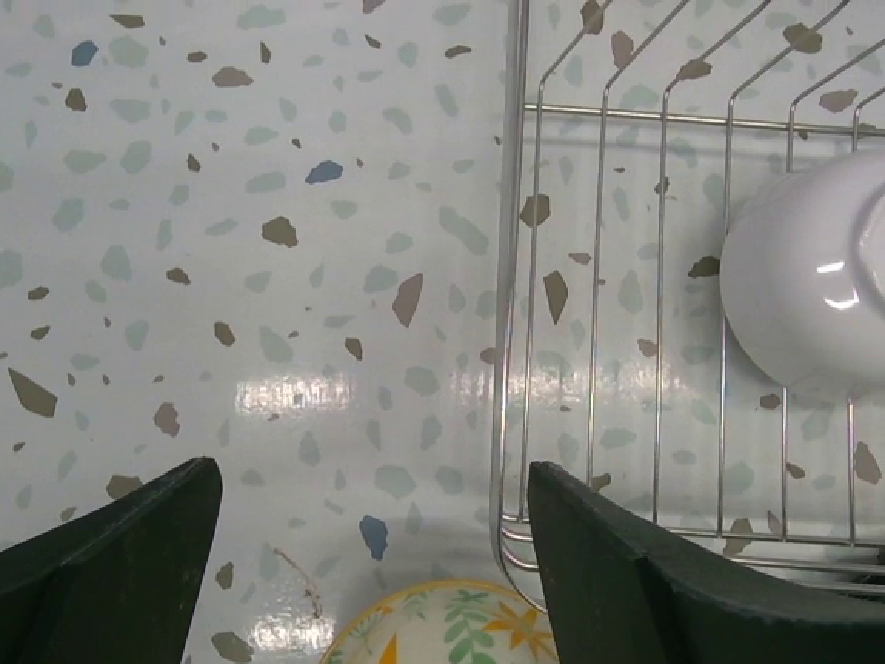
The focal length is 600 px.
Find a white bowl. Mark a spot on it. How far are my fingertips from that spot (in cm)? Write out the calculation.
Where the fingertips would meet: at (372, 474), depth ≈ 14.8 cm
White bowl: at (804, 261), depth ≈ 23.3 cm
Ahead = object depth - fingertip depth = 23.3 - 14.8 = 8.5 cm
Right of the fingertips ≈ 16.4 cm
Down from the fingertips ≈ -6.9 cm
Total distance = sqrt(ahead^2 + right^2 + down^2) = sqrt(8.5^2 + 16.4^2 + (-6.9)^2) = 19.7 cm
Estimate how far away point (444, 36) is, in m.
0.317
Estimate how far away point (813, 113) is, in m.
0.313
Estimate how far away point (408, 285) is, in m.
0.303
